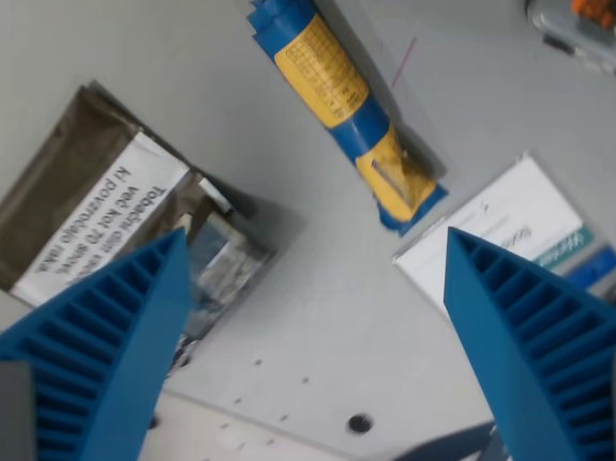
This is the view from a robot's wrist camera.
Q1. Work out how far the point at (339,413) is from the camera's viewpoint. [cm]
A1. Somewhere near 46.6 cm.

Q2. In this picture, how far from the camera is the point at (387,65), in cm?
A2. About 36.4 cm from the camera.

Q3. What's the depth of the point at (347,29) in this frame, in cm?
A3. It's 35.7 cm away.

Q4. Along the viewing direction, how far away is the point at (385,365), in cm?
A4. That's 44.8 cm.

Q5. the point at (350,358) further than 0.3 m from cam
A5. yes

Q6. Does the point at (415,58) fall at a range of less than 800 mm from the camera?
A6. yes

